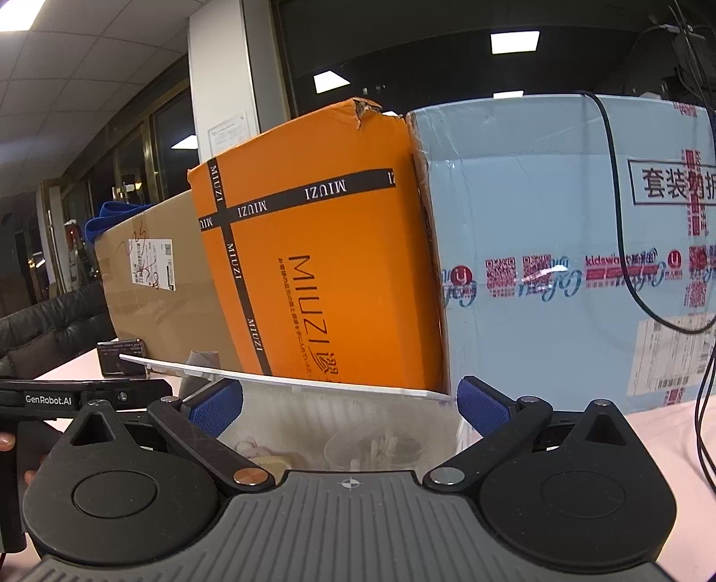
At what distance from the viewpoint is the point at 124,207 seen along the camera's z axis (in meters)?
0.529

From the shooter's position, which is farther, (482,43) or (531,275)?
(482,43)

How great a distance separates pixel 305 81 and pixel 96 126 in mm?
2611

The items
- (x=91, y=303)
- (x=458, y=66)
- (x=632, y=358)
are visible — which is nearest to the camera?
(x=632, y=358)

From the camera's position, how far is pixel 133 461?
5.3 centimetres

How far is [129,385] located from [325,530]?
18.4 centimetres

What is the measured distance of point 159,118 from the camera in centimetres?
247.5

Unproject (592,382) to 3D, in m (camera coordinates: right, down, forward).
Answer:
(0.215, 0.072, 0.229)

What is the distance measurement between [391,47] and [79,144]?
3732 mm

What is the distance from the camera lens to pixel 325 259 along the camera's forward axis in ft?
0.845

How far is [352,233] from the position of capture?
0.783 ft

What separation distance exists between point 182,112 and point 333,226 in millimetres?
3085

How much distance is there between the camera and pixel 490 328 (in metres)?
0.249

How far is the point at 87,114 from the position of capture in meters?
2.249

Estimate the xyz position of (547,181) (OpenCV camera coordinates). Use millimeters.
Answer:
(148, -87, 205)

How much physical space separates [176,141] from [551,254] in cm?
324.8

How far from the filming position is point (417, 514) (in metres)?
0.047

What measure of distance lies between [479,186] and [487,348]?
5.02 inches

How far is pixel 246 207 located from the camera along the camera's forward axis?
0.278 metres

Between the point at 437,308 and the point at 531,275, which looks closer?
the point at 531,275

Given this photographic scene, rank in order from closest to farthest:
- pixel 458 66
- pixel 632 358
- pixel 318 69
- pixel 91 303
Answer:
1. pixel 632 358
2. pixel 91 303
3. pixel 318 69
4. pixel 458 66

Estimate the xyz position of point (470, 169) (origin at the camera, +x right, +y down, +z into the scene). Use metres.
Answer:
(0.091, -0.096, 0.223)

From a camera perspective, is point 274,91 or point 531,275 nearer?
point 531,275
